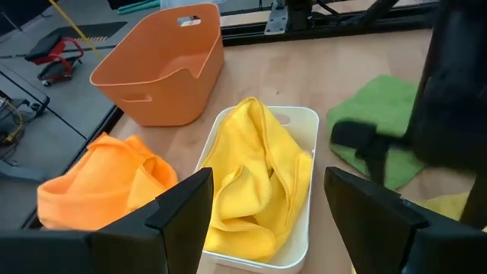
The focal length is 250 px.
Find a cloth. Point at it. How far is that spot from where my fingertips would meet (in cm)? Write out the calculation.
Where the fingertips would meet: at (268, 182), depth ~ 11.0 cm
Cloth: at (259, 162), depth ~ 28.2 cm
Ahead = object depth - fingertip depth = 28.2 - 11.0 = 17.2 cm
Right of the fingertips ~ 0.6 cm
Down from the fingertips ~ 0.7 cm
Straight-line distance = sqrt(ahead**2 + right**2 + down**2) = sqrt(17.2**2 + 0.6**2 + 0.7**2) = 17.2 cm
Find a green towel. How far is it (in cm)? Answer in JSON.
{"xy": [379, 106], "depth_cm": 36.9}
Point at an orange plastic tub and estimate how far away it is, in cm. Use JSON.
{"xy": [135, 72], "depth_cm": 52.0}
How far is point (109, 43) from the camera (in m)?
3.13
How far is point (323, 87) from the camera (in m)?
0.45
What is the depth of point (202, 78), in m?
0.44
